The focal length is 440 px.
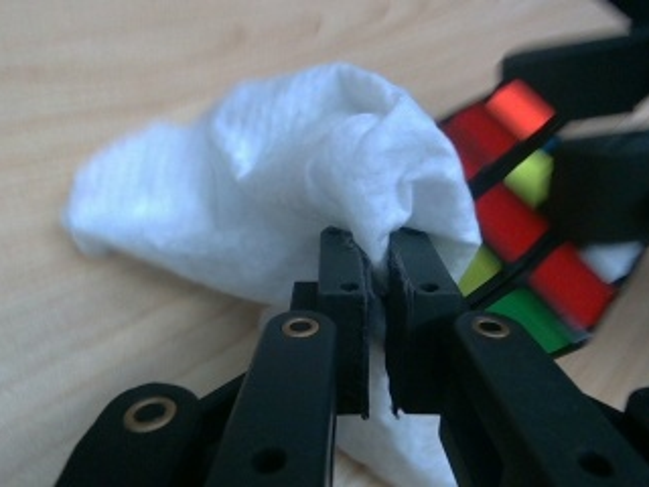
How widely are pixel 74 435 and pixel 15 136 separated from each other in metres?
0.090

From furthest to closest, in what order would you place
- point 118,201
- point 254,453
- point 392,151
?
1. point 118,201
2. point 392,151
3. point 254,453

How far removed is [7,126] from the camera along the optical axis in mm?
133

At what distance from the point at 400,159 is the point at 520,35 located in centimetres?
24.4

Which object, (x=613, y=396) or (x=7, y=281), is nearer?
(x=7, y=281)

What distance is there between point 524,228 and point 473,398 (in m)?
0.046

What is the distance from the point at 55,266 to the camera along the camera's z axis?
0.116 meters

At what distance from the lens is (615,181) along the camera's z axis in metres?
0.081

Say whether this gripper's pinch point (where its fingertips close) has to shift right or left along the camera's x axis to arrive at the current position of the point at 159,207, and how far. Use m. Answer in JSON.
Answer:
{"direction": "left", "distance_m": 0.052}

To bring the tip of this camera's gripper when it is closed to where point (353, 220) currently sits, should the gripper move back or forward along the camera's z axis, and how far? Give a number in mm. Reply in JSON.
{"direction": "back", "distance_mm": 26}

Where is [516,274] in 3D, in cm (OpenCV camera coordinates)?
(3.7, 0.6, 8.5)

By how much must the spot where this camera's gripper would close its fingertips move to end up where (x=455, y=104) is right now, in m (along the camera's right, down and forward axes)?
(0.052, -0.075, 0.098)

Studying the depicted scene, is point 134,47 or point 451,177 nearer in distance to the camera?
point 451,177

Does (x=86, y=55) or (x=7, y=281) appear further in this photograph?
(x=86, y=55)

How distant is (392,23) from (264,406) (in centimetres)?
22.9

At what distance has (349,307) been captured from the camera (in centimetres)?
7.4

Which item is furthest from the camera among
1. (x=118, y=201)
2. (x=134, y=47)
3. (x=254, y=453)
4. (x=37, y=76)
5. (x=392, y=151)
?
(x=134, y=47)

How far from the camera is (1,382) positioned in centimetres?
10.0

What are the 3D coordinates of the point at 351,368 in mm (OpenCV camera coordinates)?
(5, 21, 76)

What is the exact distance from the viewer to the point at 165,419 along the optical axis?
58 mm

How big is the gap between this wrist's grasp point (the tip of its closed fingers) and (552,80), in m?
0.077

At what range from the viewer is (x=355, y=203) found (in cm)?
8.5

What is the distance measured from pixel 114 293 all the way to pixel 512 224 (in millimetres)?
100

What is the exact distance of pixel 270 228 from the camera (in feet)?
0.328

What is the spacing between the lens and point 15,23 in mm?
155

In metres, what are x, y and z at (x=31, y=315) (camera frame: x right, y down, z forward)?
(-0.072, 0.018, 0.109)
